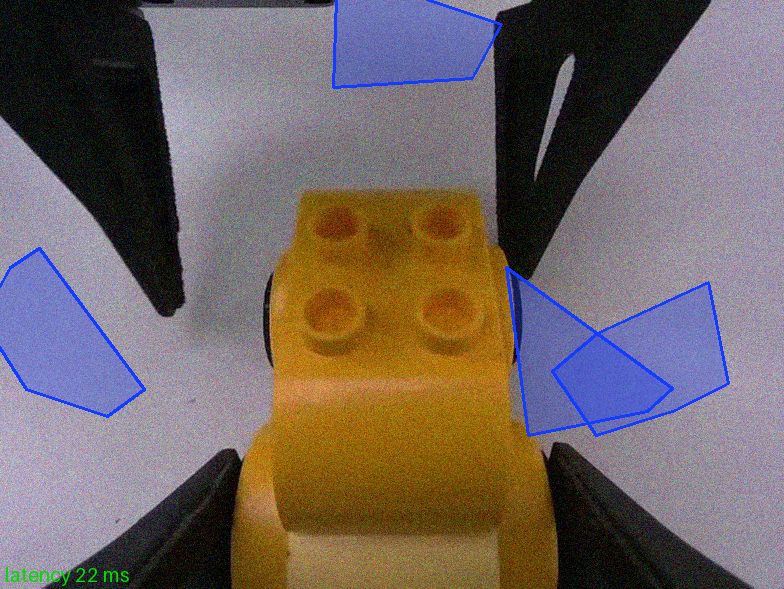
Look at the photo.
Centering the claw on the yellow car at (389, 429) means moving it 0.1 centimetres left and 2.7 centimetres up.
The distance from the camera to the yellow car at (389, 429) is 6.7 centimetres.
